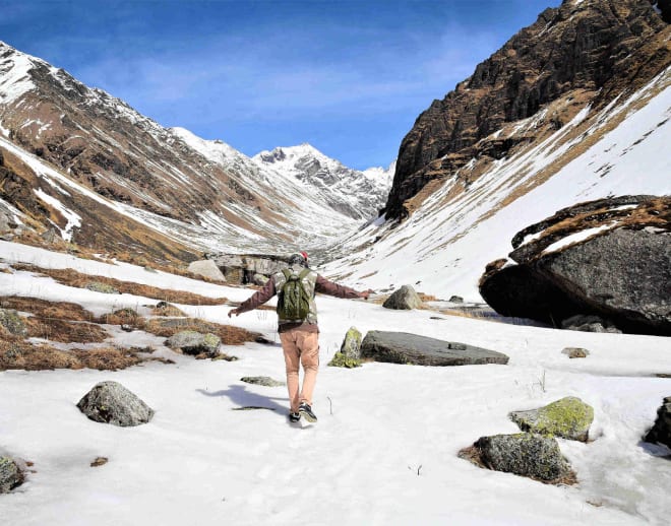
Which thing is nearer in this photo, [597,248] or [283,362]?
[283,362]

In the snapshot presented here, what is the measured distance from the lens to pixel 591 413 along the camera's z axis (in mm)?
5770

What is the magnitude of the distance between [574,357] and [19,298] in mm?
15092

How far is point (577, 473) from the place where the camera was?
16.1 ft

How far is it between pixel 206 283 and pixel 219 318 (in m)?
8.22

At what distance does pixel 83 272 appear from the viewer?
56.5 feet

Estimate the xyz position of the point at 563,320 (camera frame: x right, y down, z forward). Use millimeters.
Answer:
(9403, 2367, 16859)

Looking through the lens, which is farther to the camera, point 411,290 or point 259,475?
point 411,290

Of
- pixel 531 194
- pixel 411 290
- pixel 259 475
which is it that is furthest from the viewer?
pixel 531 194

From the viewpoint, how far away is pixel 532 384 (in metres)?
7.66

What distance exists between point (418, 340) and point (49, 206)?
7854 cm

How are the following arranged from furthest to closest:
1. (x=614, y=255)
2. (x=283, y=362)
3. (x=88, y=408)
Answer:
(x=614, y=255) → (x=283, y=362) → (x=88, y=408)

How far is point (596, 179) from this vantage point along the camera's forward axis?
3278 centimetres

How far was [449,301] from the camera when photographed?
27.8 metres

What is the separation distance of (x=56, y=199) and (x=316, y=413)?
293 feet

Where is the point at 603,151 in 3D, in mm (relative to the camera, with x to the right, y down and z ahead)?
(25163, -10457, 38438)

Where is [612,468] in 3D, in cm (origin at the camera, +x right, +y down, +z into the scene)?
(332, 246, 490)

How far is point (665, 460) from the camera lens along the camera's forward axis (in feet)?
15.9

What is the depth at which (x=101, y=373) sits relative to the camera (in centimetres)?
750

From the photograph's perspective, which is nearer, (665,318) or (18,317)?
(18,317)

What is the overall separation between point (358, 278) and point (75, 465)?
50.0 metres

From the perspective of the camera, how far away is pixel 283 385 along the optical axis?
8938 mm

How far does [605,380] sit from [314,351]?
5114 millimetres
